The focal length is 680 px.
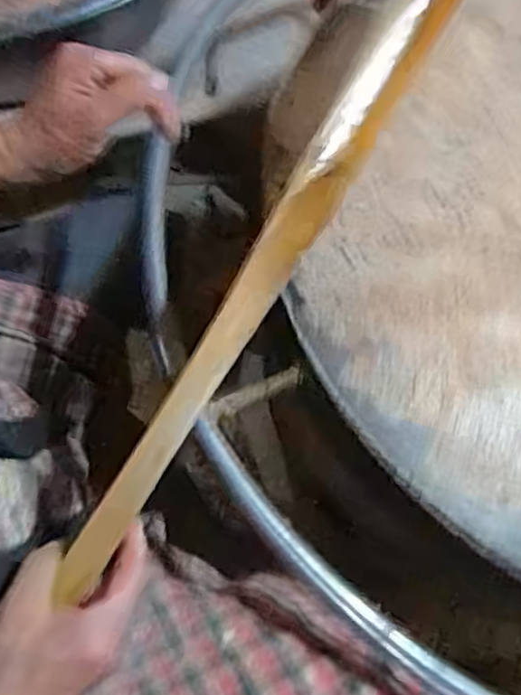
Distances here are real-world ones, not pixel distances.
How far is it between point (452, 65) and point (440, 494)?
0.361 m

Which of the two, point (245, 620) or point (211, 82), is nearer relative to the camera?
point (245, 620)

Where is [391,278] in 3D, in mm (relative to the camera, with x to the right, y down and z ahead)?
(95, -50, 495)

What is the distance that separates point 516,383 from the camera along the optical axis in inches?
18.29

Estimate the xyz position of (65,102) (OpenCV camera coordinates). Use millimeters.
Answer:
(-123, -155, 426)

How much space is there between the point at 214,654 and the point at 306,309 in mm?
240

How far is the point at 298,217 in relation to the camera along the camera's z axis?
1.382 ft

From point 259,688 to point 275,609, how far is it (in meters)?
0.056

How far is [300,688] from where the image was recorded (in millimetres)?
438

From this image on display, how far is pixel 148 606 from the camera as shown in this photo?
45.5 cm

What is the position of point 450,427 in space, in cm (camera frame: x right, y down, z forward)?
(12.7, 5.3, 45.3)

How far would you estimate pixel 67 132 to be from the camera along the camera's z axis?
1.421 feet

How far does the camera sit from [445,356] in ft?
1.550

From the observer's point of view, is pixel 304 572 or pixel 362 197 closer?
pixel 304 572

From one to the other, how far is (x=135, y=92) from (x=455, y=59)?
293 mm

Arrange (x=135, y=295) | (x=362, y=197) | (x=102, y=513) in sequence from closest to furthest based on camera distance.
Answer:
(x=102, y=513)
(x=362, y=197)
(x=135, y=295)

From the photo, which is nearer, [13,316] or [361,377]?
[361,377]

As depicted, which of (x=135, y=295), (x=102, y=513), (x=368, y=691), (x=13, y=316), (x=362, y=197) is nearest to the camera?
(x=102, y=513)

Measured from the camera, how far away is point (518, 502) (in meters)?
0.437

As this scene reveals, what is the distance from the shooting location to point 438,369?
468mm

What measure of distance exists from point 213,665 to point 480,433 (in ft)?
0.765

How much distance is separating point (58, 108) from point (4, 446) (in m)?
0.225

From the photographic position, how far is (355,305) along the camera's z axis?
483 millimetres
